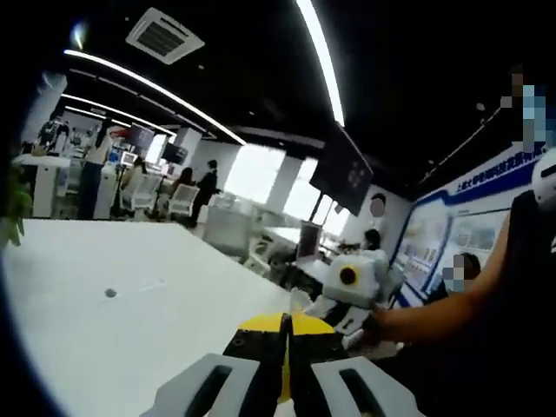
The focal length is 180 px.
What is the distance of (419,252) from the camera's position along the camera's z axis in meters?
2.33

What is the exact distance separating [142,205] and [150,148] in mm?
4644

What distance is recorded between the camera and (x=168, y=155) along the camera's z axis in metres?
2.81

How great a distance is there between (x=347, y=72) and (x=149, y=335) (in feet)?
8.72

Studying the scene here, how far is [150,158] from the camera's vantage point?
196.31 inches

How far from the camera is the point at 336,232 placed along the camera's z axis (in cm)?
432.6

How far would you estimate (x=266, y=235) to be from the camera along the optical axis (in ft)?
8.19

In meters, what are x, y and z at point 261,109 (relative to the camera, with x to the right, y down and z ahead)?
(-0.528, -2.425, 3.268)

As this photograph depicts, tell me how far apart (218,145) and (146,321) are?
6548 mm

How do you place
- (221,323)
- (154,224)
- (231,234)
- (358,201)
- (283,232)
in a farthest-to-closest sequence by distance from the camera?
(283,232)
(231,234)
(358,201)
(154,224)
(221,323)

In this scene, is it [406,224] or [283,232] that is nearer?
[283,232]

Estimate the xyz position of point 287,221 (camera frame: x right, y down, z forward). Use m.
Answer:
(0.022, -0.096, 4.752)

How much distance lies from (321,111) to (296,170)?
7.488ft

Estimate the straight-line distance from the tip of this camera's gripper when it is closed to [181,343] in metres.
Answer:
0.40

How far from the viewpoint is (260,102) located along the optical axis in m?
3.04

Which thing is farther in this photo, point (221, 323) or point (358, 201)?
point (358, 201)

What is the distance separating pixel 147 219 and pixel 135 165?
1.03 meters

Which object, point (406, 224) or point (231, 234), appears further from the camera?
point (406, 224)

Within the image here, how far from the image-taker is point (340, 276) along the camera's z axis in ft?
0.76

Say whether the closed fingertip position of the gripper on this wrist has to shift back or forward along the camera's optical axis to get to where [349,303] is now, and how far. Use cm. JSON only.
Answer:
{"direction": "forward", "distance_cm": 10.2}

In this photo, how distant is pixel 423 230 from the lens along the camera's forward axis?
2.50 meters

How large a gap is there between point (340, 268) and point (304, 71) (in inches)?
105.90

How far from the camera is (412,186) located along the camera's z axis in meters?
3.48

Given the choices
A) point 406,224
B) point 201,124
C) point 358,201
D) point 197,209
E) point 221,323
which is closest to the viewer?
point 221,323

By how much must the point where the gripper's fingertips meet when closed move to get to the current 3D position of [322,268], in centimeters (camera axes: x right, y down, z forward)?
(21.5, 21.3, 94.0)

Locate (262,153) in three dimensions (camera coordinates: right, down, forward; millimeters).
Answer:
(-746, -2192, 5301)

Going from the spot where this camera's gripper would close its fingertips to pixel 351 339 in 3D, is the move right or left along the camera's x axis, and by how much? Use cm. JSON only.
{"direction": "right", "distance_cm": 8.3}
